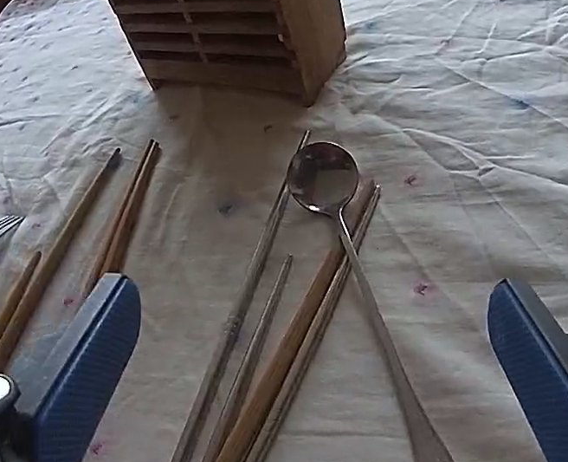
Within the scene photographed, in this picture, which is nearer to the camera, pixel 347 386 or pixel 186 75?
pixel 347 386

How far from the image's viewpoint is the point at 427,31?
1.112 feet

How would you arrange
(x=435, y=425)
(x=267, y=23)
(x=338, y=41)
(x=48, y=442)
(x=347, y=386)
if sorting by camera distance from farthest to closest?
(x=338, y=41) > (x=267, y=23) > (x=347, y=386) > (x=435, y=425) > (x=48, y=442)

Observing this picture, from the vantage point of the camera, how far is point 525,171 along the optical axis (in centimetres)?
24.0

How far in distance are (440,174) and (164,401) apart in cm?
16.8

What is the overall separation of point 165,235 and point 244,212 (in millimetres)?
45

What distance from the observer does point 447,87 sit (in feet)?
0.969

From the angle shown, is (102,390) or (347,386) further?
(347,386)

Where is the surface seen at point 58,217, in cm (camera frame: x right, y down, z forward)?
(-14.1, -0.4, 31.5)

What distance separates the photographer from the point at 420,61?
31.9cm

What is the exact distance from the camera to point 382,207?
254 mm

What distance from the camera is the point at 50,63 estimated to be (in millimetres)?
481

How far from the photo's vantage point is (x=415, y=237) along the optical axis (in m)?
0.238

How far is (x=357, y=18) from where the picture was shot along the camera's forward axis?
0.372m

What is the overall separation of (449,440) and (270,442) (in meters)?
0.066

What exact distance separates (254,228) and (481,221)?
11.1 centimetres

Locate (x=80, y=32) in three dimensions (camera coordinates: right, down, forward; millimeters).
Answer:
(-223, -205, 515)

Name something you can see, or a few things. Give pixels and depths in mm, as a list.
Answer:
- spoon (360,281): 228 mm
